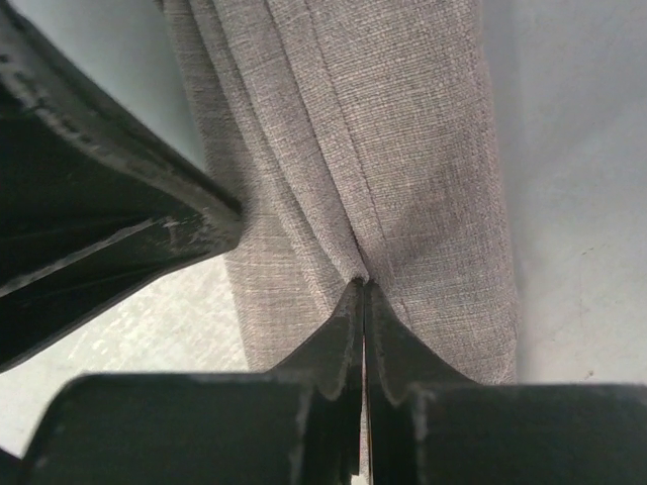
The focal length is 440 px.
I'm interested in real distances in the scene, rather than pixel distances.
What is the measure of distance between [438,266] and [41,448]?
126mm

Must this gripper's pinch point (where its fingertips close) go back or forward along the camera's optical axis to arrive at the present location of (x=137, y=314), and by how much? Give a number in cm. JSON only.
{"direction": "forward", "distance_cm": 3.5}

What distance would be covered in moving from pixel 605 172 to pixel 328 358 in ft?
0.385

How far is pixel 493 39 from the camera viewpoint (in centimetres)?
12.5

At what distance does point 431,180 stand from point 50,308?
0.107 m

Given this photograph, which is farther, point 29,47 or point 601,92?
point 601,92

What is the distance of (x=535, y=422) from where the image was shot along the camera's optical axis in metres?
0.030

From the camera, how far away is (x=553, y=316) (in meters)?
0.163

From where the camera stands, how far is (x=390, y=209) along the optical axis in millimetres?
140

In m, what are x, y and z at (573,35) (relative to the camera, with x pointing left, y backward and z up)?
(-0.075, -0.122, 0.062)

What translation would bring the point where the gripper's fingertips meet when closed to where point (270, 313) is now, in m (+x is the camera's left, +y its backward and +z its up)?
(0.033, -0.016, -0.010)

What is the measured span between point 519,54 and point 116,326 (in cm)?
18.1

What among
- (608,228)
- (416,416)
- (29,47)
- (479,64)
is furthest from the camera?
(608,228)

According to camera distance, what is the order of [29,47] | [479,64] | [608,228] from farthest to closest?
[608,228], [479,64], [29,47]

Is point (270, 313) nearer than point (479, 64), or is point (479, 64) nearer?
point (479, 64)

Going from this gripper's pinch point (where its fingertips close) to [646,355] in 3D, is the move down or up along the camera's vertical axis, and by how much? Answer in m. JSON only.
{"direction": "down", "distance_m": 0.030}

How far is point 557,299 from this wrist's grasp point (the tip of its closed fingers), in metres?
0.077

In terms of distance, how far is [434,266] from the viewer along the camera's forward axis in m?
0.144

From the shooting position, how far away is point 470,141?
130mm

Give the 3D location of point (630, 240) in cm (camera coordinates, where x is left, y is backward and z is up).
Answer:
(-11.1, -14.6, 0.1)

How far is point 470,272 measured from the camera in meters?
0.143

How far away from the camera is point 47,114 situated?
7.3 centimetres

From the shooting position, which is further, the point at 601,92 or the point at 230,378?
the point at 601,92

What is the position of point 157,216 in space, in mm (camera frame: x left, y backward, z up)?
(42, -116, 7)

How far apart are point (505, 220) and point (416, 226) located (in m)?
0.031

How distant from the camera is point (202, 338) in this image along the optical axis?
0.609ft

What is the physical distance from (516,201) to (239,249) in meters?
0.098
